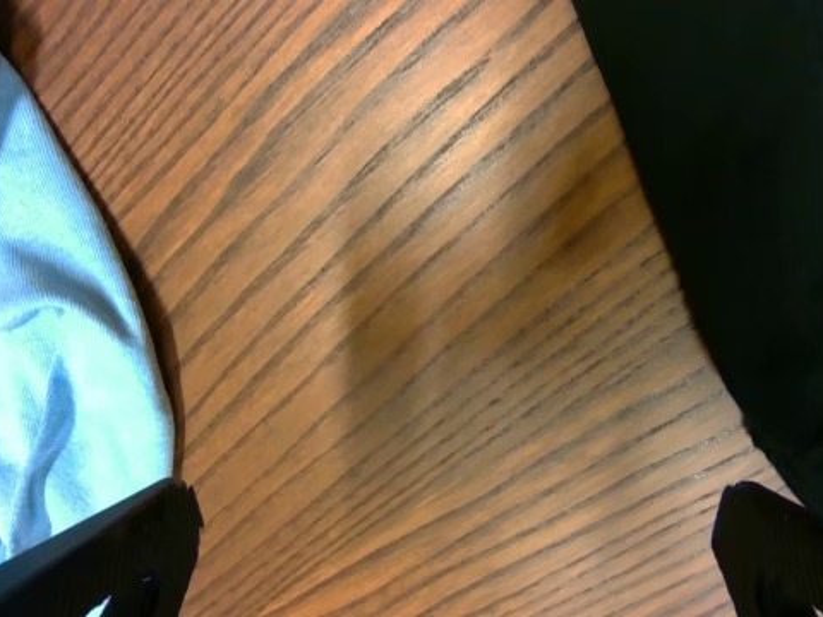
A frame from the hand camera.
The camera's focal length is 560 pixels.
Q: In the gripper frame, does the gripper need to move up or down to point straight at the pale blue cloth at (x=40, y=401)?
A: down
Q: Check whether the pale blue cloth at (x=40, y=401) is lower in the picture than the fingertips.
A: no
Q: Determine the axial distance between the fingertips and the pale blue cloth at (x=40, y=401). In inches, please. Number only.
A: 3.1
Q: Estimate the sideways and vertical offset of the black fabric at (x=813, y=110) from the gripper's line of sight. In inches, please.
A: right: 3.2, then up: 2.3
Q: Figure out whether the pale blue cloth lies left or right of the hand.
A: left
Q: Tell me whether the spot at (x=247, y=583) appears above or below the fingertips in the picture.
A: below
